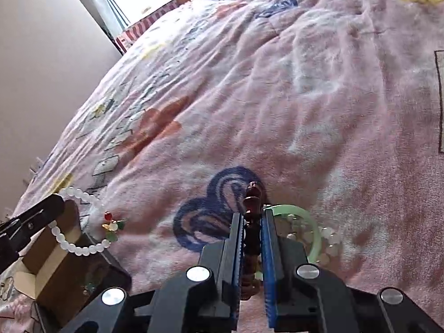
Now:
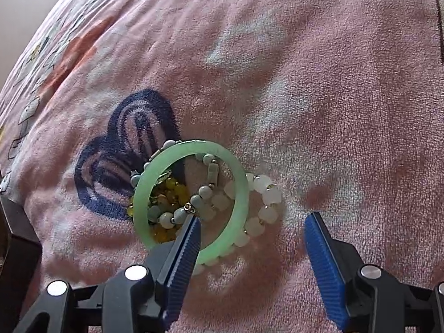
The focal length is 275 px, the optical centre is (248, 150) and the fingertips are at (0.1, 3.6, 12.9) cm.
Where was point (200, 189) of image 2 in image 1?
[287, 236]
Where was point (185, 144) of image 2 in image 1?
[275, 208]
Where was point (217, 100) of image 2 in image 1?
[296, 179]
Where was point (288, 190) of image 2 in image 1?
[344, 235]
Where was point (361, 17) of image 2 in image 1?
[390, 124]
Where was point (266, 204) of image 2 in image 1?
[330, 244]
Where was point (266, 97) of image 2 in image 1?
[330, 178]
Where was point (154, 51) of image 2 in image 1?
[241, 138]
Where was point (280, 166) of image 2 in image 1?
[339, 221]
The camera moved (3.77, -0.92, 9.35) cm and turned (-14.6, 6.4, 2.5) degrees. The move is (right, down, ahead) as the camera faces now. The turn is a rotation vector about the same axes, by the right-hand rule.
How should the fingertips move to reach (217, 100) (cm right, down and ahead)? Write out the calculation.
In image 1: (296, 179)
Lens distortion: small
Corrected for the turn = (296, 179) rotated by (14.6, -6.4, -2.5) degrees = (265, 107)
Shift in x = 265 − 217 = 48 px
Pixels from centre = 265 − 248 = 17 px
Depth = (focal length × move right − pixels from centre × move ahead) ÷ shift = (275 × 3.77 − 17 × 9.35) ÷ 48 = (1036.75 − 158.95) ÷ 48 = 877.8 ÷ 48 = 18.3 cm
Right of the camera = (x − centre x) × depth ÷ focal length = (217 − 248) × 18.3 ÷ 275 = -2.1 cm
Down from the camera = (y − centre y) × depth ÷ focal length = (100 − 150) × 18.3 ÷ 275 = -3.3 cm
From the fingertips = (right, down, depth) − fingertips = (-2.1, -3.3, 18.3) − (0.1, 3.6, 12.9) = (-2.2, -6.9, 5.4) cm
If I closed now, would that point be between the fingertips? no
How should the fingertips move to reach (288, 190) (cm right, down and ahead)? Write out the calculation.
In image 1: (344, 235)
Lens distortion: too large to triangulate
Estimated depth ≈ 13.8 cm
Right of the camera = (x − centre x) × depth ÷ focal length = (288 − 248) × 13.8 ÷ 275 = 2.0 cm
Down from the camera = (y − centre y) × depth ÷ focal length = (190 − 150) × 13.8 ÷ 275 = 2.0 cm
From the fingertips = (right, down, depth) − fingertips = (2.0, 2.0, 13.8) − (0.1, 3.6, 12.9) = (1.9, -1.6, 0.9) cm
If I closed now, would that point be between the fingertips? maybe
